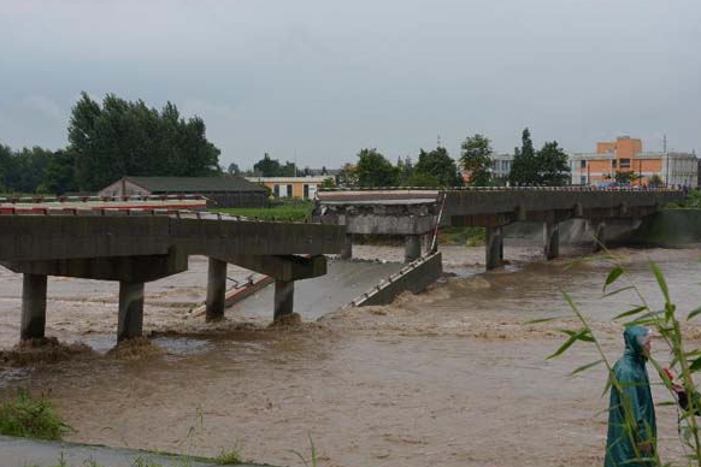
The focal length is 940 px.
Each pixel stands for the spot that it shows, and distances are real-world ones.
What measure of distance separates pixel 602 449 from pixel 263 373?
8.74 meters

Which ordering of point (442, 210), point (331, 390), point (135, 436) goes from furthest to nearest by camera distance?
point (442, 210), point (331, 390), point (135, 436)

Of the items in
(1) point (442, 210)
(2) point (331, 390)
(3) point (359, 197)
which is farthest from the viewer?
(3) point (359, 197)

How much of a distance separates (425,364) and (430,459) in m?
8.41

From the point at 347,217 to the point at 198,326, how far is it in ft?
54.7

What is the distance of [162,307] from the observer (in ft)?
109

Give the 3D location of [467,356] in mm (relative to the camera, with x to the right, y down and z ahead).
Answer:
(2741, 2882, 22043)

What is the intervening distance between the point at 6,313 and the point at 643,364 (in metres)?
27.6

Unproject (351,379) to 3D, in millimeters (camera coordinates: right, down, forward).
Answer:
(13, 2992, 19346)

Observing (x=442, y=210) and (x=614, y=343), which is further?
(x=442, y=210)

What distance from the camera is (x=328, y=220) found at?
4408 cm

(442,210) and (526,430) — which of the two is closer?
(526,430)

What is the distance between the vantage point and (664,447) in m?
13.2

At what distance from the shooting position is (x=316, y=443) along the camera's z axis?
13751 millimetres

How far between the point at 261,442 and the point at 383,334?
12432 millimetres

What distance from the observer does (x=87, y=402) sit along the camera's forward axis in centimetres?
1688

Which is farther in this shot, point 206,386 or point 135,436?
point 206,386

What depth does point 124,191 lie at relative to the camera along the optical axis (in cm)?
7760

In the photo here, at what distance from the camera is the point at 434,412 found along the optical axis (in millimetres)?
15905

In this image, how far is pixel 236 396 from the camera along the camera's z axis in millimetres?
17530

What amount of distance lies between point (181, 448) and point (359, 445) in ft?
8.27

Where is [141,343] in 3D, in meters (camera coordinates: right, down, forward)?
(-5.04, 2.66, 22.89)

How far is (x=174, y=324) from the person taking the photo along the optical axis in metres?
28.6
